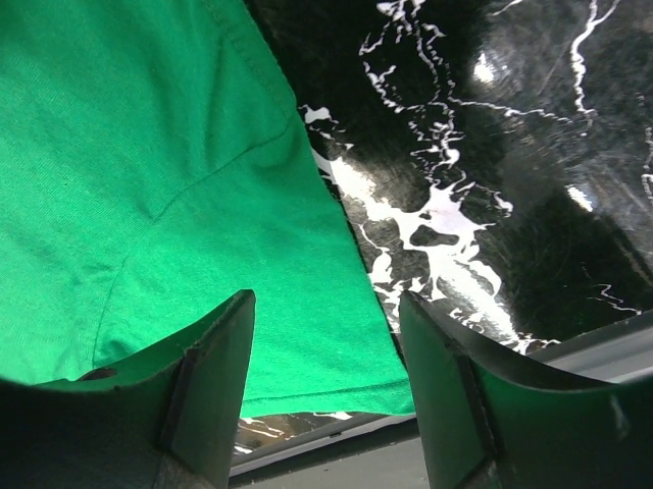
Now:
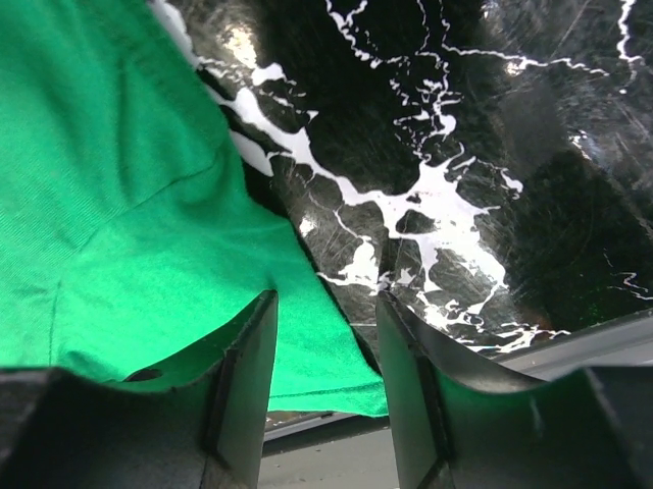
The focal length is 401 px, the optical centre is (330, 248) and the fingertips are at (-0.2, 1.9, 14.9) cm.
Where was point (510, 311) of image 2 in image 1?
[506, 319]
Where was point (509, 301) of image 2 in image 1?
[505, 309]
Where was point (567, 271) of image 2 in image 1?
[553, 282]
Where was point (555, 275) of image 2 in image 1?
[543, 286]
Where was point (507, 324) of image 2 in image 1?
[504, 332]
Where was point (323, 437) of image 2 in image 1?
[332, 455]
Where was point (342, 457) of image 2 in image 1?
[349, 478]
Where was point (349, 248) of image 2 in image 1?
[370, 257]
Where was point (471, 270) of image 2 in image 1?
[472, 280]
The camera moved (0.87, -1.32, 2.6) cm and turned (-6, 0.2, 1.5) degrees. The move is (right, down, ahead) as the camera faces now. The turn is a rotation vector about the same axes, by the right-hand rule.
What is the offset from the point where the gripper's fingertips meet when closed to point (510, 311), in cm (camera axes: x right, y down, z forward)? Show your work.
Match in image 1: (506, 319)
Lens distortion: small
Corrected for the turn = (506, 319) rotated by (6, -0.2, -1.5) degrees = (503, 272)
Parallax in y = 272 − 311 = -39 px
Pixels from centre = 272 − 248 = 24 px
Depth = (focal length × move down − pixels from centre × move ahead) / parallax = (401 × (-1.32) − 24 × 2.6) / (-39) = (-529.32 − 62.4) / (-39) = -591.72 / (-39) = 15.2 cm
Right of the camera = (x − centre x) × depth / focal length = (510 − 330) × 15.2 / 401 = 6.8 cm
Down from the camera = (y − centre y) × depth / focal length = (311 − 248) × 15.2 / 401 = 2.4 cm
Offset = (right, down, depth) − fingertips = (6.8, 2.4, 15.2) − (-0.2, 1.9, 14.9) = (7.0, 0.5, 0.3) cm
Between the fingers? no
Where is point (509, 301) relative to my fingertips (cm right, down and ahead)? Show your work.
Match in image 1: (505, 309)
Lens distortion: small
Corrected for the turn = (505, 309) rotated by (6, -0.2, -1.5) degrees = (503, 262)
Parallax in y = 262 − 301 = -39 px
Pixels from centre = 262 − 248 = 14 px
Depth = (focal length × move down − pixels from centre × move ahead) / parallax = (401 × (-1.32) − 14 × 2.6) / (-39) = (-529.32 − 36.4) / (-39) = -565.72 / (-39) = 14.5 cm
Right of the camera = (x − centre x) × depth / focal length = (509 − 330) × 14.5 / 401 = 6.5 cm
Down from the camera = (y − centre y) × depth / focal length = (301 − 248) × 14.5 / 401 = 1.9 cm
Offset = (right, down, depth) − fingertips = (6.5, 1.9, 14.5) − (-0.2, 1.9, 14.9) = (6.7, 0.0, -0.4) cm
Between the fingers? no
